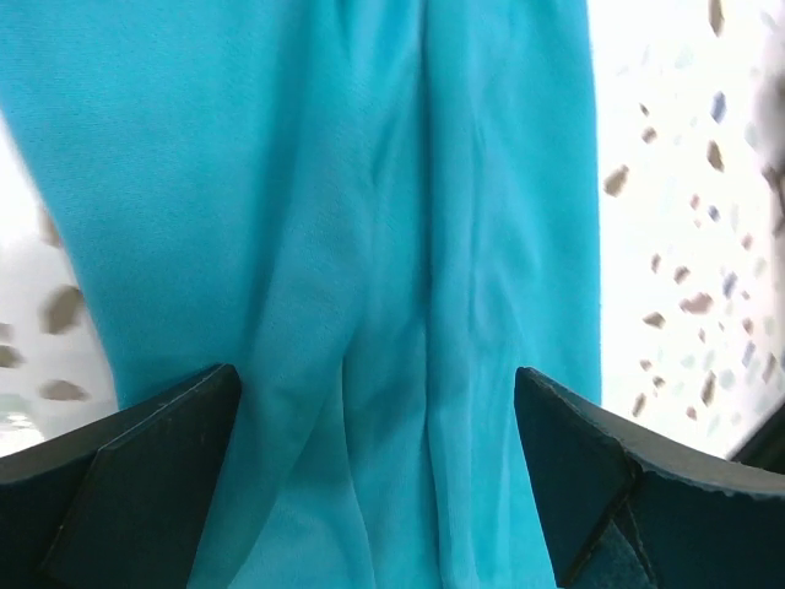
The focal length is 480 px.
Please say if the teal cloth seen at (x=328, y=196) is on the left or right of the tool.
left
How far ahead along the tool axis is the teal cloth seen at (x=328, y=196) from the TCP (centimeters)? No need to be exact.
4
